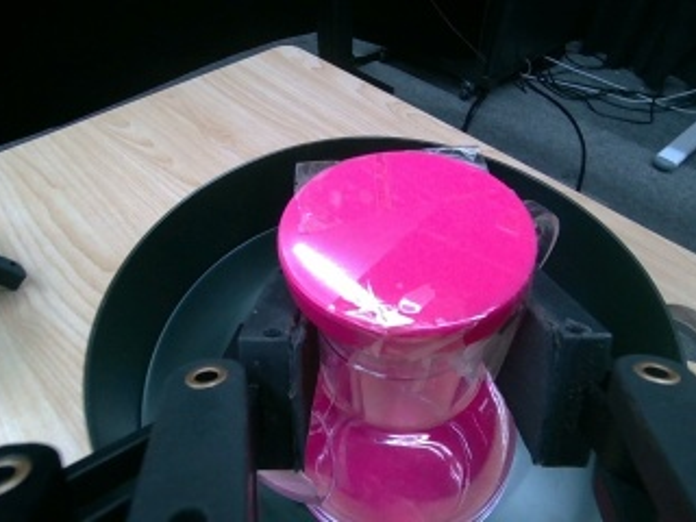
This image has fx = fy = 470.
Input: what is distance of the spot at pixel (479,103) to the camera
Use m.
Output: 1.670 m or so.
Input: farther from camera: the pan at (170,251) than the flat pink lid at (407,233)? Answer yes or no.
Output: yes
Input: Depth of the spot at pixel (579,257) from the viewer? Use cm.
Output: The spot at pixel (579,257) sits about 29.2 cm away.
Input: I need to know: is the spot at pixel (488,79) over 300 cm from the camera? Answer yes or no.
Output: no
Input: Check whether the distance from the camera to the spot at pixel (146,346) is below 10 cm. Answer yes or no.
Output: no
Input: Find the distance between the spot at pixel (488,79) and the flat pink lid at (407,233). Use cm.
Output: Roughly 171.3 cm.
